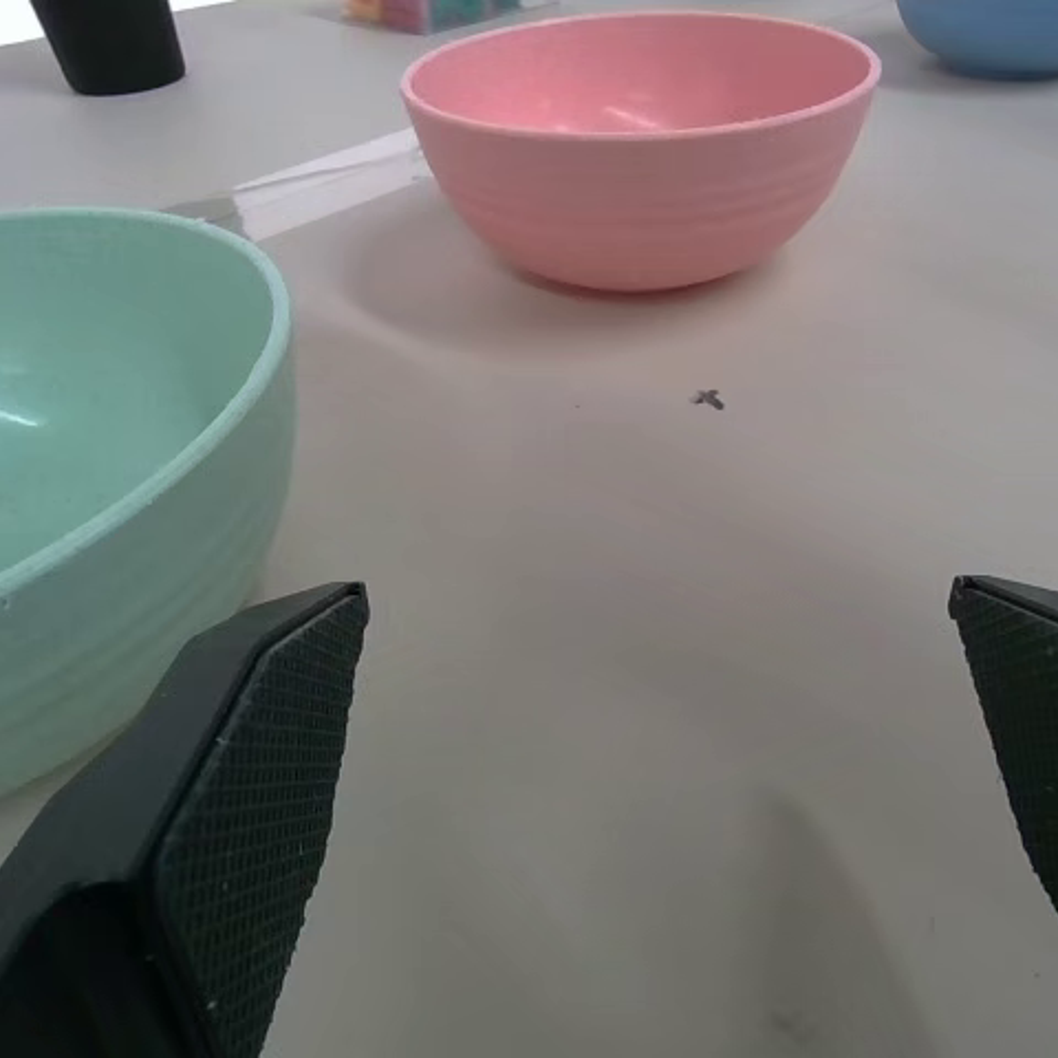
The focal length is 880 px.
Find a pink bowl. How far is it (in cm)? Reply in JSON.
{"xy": [622, 153], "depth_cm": 20.5}
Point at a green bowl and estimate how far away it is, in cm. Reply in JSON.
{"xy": [84, 369], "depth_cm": 19.9}
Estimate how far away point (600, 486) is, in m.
0.19
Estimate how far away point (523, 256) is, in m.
0.25
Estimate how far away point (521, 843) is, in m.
0.12
